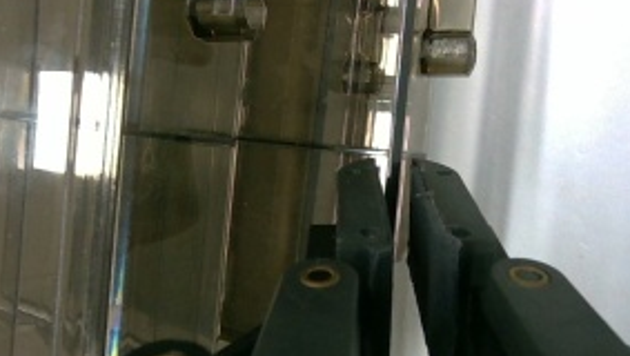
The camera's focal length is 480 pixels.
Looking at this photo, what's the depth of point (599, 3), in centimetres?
13.1 cm from the camera.
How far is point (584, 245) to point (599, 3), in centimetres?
My estimate is 7.1 cm.
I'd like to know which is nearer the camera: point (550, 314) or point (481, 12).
Going with point (550, 314).
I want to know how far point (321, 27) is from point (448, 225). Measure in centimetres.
Close to 10.2 cm.
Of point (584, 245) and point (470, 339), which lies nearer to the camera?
Point (470, 339) is closer.
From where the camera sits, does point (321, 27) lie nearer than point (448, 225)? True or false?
false
